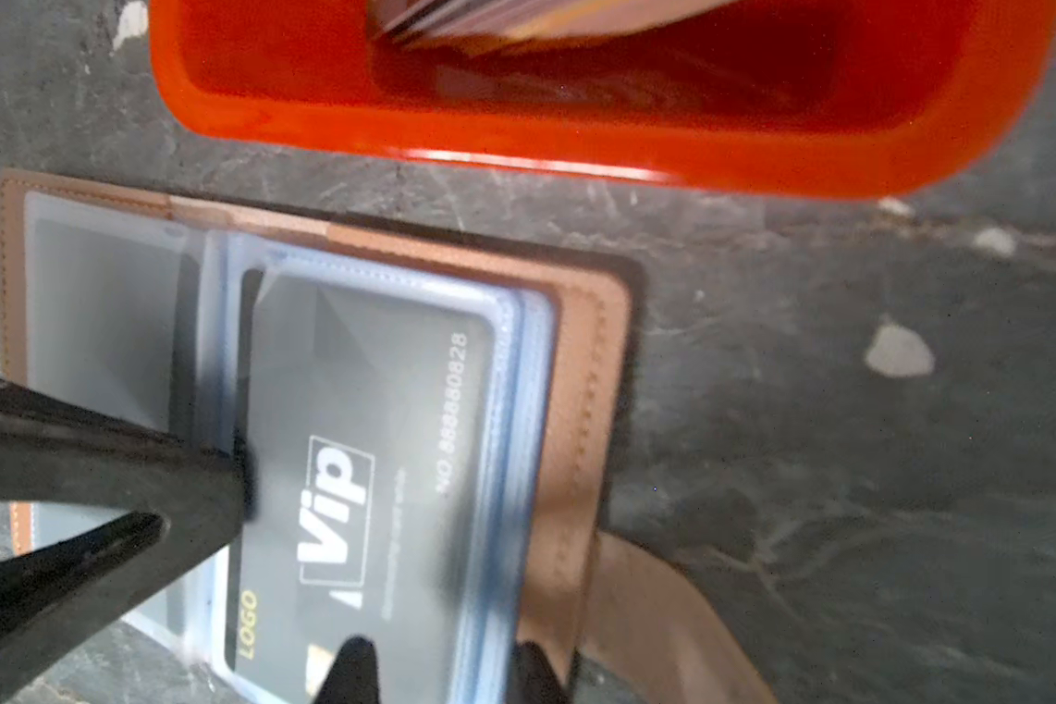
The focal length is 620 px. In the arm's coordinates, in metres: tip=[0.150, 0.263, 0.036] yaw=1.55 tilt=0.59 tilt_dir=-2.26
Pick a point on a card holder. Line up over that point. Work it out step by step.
Card holder: at (592, 375)
Spot straight below the gripper: (484, 607)
Error right in the picture ≈ 0.017 m
Error up in the picture ≈ 0.040 m
Picture right, in the arm's axes = (cos(yaw), sin(yaw)) = (cos(1.55), sin(1.55)) = (0.021, 1.000)
Picture up, in the arm's axes = (-sin(yaw), cos(yaw)) = (-1.000, 0.021)
Move = error right × picture right + error up × picture up = 0.017 × (0.021, 1.000) + 0.040 × (-1.000, 0.021) = (-0.040, 0.018) m
Goal = tip + move = (0.150, 0.263) + (-0.040, 0.018) = (0.110, 0.281) m
Distance to move = √((-0.040)² + 0.018²) = 0.044 m
Lined up already (within 0.02 m)? 0.044 ≥ 0.02, so no
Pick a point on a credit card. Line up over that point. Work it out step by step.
Credit card: at (362, 383)
Spot straight below the gripper: (484, 607)
Error right in the picture ≈ -0.025 m
Error up in the picture ≈ 0.036 m
Picture right, in the arm's axes = (cos(yaw), sin(yaw)) = (cos(1.55), sin(1.55)) = (0.021, 1.000)
Picture up, in the arm's axes = (-sin(yaw), cos(yaw)) = (-1.000, 0.021)
Move = error right × picture right + error up × picture up = -0.025 × (0.021, 1.000) + 0.036 × (-1.000, 0.021) = (-0.037, -0.024) m
Goal = tip + move = (0.150, 0.263) + (-0.037, -0.024) = (0.113, 0.239) m
Distance to move = √((-0.037)² + (-0.024)²) = 0.044 m
Lined up already (within 0.02 m)? 0.044 ≥ 0.02, so no
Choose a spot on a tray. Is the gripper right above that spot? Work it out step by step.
Tray: at (267, 47)
Spot straight below the gripper: (484, 607)
Error right in the picture ≈ -0.026 m
Error up in the picture ≈ 0.087 m
Picture right, in the arm's axes = (cos(yaw), sin(yaw)) = (cos(1.55), sin(1.55)) = (0.021, 1.000)
Picture up, in the arm's axes = (-sin(yaw), cos(yaw)) = (-1.000, 0.021)
Move = error right × picture right + error up × picture up = -0.026 × (0.021, 1.000) + 0.087 × (-1.000, 0.021) = (-0.088, -0.024) m
Goal = tip + move = (0.150, 0.263) + (-0.088, -0.024) = (0.062, 0.239) m
Distance to move = √((-0.088)² + (-0.024)²) = 0.091 m
Lined up (within 0.02 m)? 0.091 ≥ 0.02, so no
